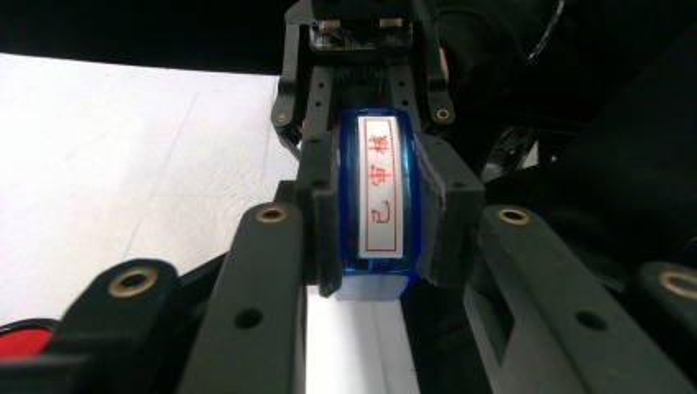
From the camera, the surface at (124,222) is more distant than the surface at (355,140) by 177mm.
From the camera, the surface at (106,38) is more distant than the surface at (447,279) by 419mm.
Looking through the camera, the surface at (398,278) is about 98mm away.
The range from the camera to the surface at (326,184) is 83mm.
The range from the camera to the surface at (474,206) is 82mm.
